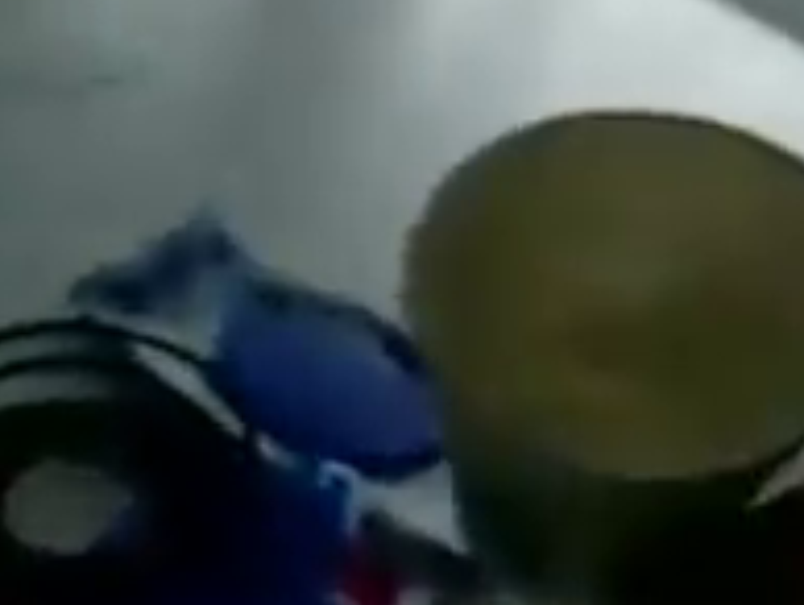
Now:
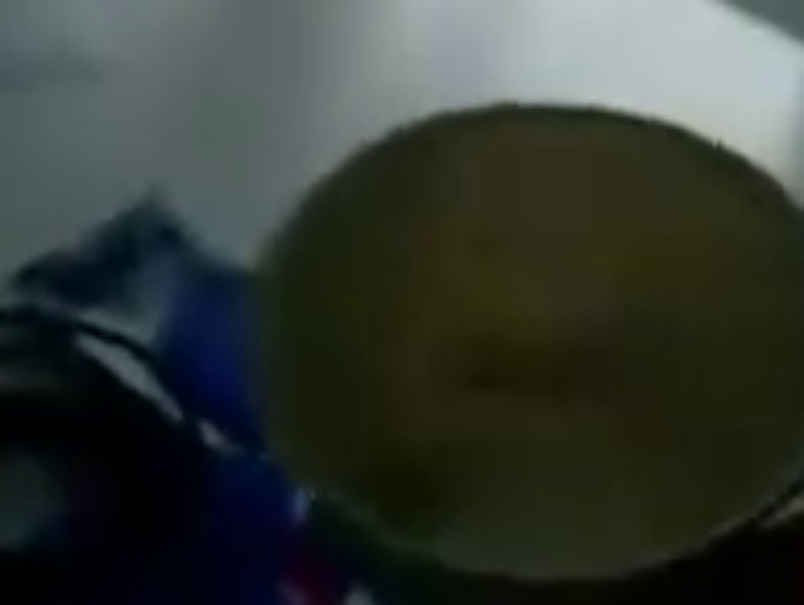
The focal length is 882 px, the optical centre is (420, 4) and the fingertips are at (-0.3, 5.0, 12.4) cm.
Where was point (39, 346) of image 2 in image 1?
[96, 356]
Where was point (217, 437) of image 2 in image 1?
[273, 448]
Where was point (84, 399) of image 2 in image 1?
[139, 409]
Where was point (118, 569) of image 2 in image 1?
[176, 576]
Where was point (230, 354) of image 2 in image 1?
[285, 364]
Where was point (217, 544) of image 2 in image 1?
[269, 554]
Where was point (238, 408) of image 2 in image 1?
[294, 419]
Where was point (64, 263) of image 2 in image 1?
[119, 273]
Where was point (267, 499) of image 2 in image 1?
[321, 510]
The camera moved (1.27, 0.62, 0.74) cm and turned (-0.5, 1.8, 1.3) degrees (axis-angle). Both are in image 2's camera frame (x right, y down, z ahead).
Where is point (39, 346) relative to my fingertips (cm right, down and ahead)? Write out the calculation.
Match in image 1: (96, 356)
Lens distortion: too large to triangulate
Depth by eye ≈ 30.1 cm
Right of the camera ≈ -14.8 cm
Down from the camera ≈ 13.3 cm
Offset = (right, down, depth) - fingertips = (-14.8, 13.3, 30.1) - (-0.3, 5.0, 12.4) = (-14.5, 8.3, 17.7) cm
Between the fingers? no
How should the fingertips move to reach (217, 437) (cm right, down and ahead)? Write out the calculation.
Match in image 1: (273, 448)
Lens distortion: too large to triangulate
Depth by eye ≈ 29.3 cm
Right of the camera ≈ -7.5 cm
Down from the camera ≈ 16.1 cm
Offset = (right, down, depth) - fingertips = (-7.5, 16.1, 29.3) - (-0.3, 5.0, 12.4) = (-7.2, 11.1, 16.9) cm
Between the fingers? no
